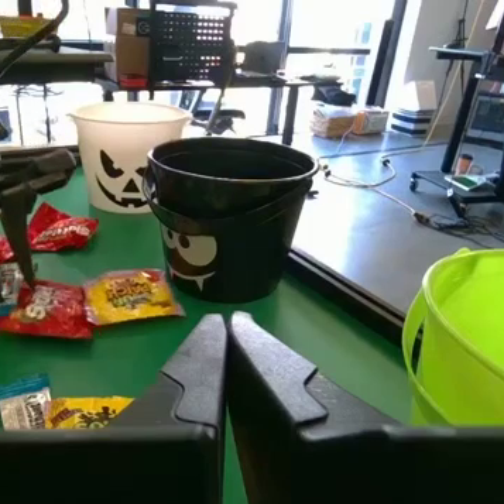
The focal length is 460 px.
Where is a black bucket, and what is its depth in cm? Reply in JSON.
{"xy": [226, 184], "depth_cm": 34.6}
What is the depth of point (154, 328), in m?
0.367
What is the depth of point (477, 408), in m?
0.172
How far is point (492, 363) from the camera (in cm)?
15.9
